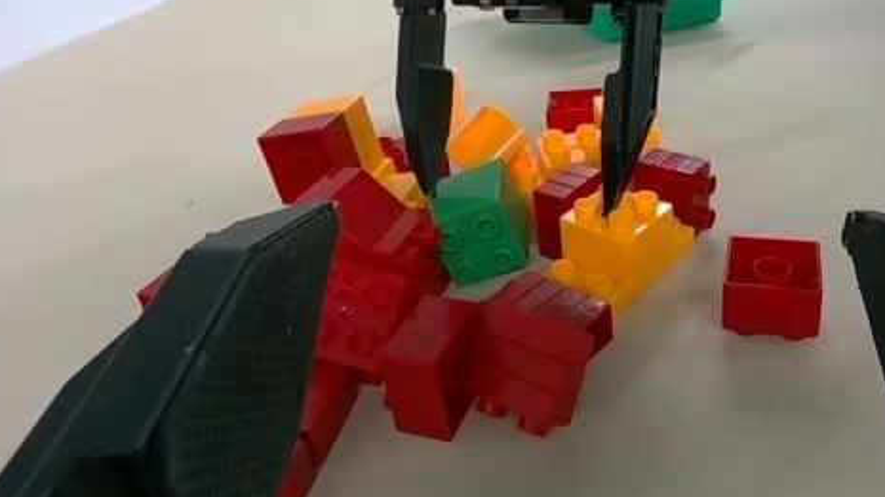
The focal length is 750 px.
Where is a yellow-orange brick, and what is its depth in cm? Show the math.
Location: (623, 244)
Edge pixels: (575, 203), (654, 282)
Span in the image = sqrt((654 - 575)**2 + (282 - 203)**2) = 112 px
Actual span ~ 4.2 cm
Distance from the camera = focal length * actual span / span in the image = 750 * 4.2 / 112 = 28.1 cm
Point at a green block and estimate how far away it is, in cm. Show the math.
Location: (484, 225)
Edge pixels: (469, 169), (496, 276)
Span in the image = sqrt((496 - 469)**2 + (276 - 169)**2) = 110 px
Actual span ~ 4.3 cm
Distance from the camera = focal length * actual span / span in the image = 750 * 4.3 / 110 = 29.3 cm
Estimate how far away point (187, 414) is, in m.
0.061
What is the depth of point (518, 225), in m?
0.293
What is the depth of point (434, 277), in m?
0.280
